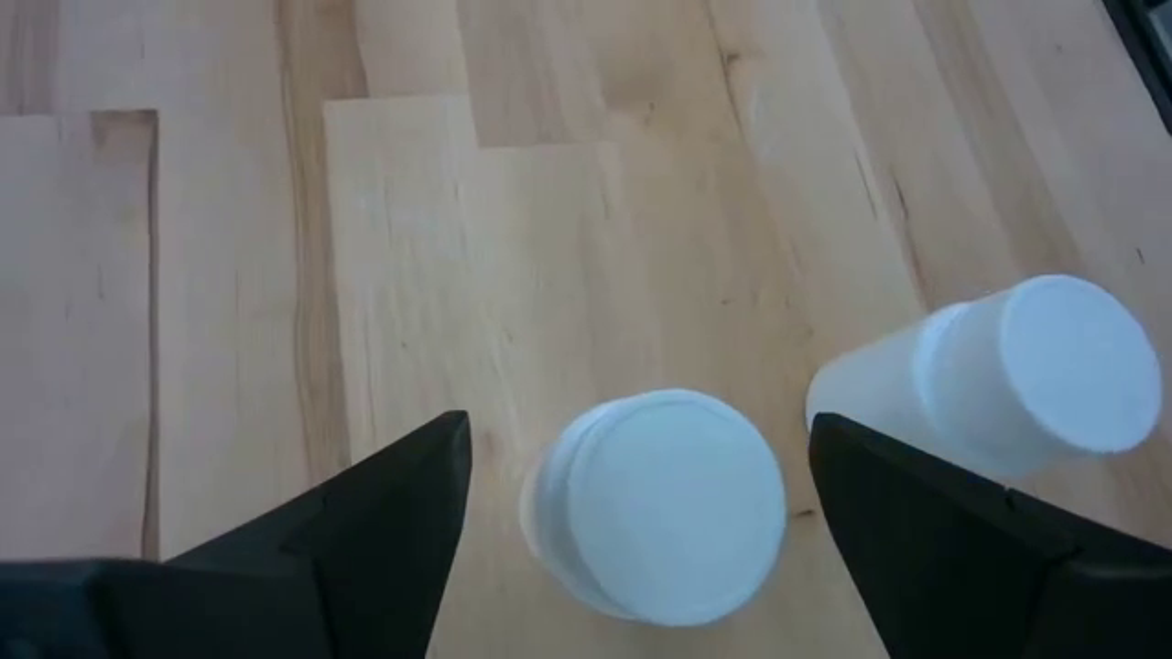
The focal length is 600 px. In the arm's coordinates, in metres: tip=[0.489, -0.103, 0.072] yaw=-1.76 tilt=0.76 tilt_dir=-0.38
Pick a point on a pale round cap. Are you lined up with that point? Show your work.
Pale round cap: pixel (678, 493)
Spot straight below the gripper: (645, 438)
Gap right in the image ≈ 0.000 m
Gap up in the image ≈ -0.012 m
Image right, in the arm's axes = (cos(yaw), sin(yaw)) = (cos(-1.76), sin(-1.76)) = (-0.188, -0.982)
Image up, in the arm's axes = (-sin(yaw), cos(yaw)) = (0.982, -0.188)
Move = gap right × image right + gap up × image up = 0.000 × (-0.188, -0.982) + (-0.012) × (0.982, -0.188) = (-0.012, 0.002) m
New position = tip + move = (0.489, -0.103) + (-0.012, 0.002) = (0.477, -0.101) m
Distance to move = √((-0.012)² + 0.002²) = 0.012 m
Lined up (within 0.02 m)? 0.012 < 0.02, so yes
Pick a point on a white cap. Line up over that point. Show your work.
White cap: pixel (1044, 390)
Spot straight below the gripper: (645, 438)
Gap right in the image ≈ 0.072 m
Gap up in the image ≈ 0.008 m
Image right, in the arm's axes = (cos(yaw), sin(yaw)) = (cos(-1.76), sin(-1.76)) = (-0.188, -0.982)
Image up, in the arm's axes = (-sin(yaw), cos(yaw)) = (0.982, -0.188)
Move = gap right × image right + gap up × image up = 0.072 × (-0.188, -0.982) + 0.008 × (0.982, -0.188) = (-0.006, -0.072) m
New position = tip + move = (0.489, -0.103) + (-0.006, -0.072) = (0.483, -0.175) m
Distance to move = √((-0.006)² + (-0.072)²) = 0.072 m
Lined up already (within 0.02 m)? 0.072 ≥ 0.02, so no
